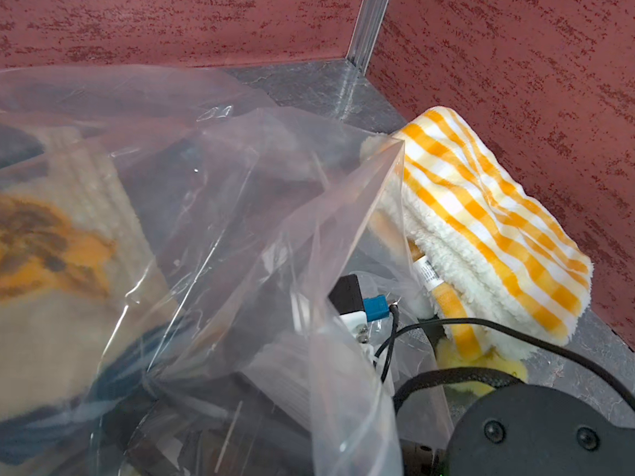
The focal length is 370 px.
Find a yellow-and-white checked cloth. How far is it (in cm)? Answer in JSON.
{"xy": [493, 243], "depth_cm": 34.6}
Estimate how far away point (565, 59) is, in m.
0.511
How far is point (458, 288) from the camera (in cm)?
35.0
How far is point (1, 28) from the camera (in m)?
0.397
